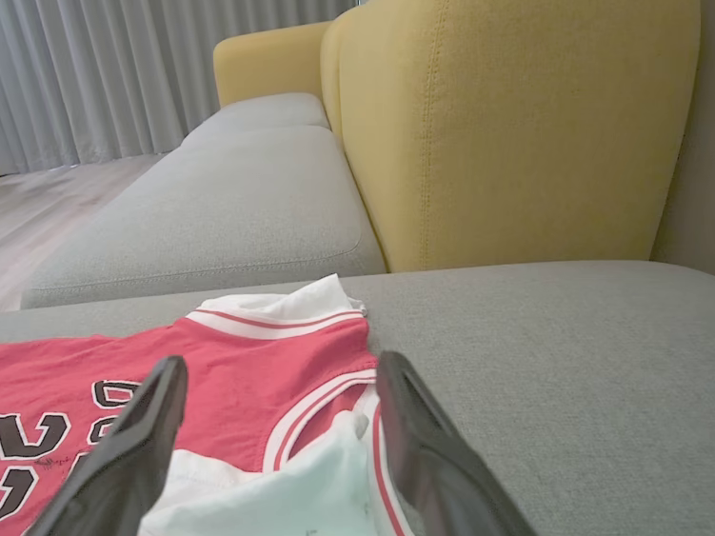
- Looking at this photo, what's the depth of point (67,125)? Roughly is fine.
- approx. 354 centimeters
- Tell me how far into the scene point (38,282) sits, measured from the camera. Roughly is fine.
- approx. 64 centimeters
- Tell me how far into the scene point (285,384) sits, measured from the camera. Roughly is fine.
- approx. 30 centimeters
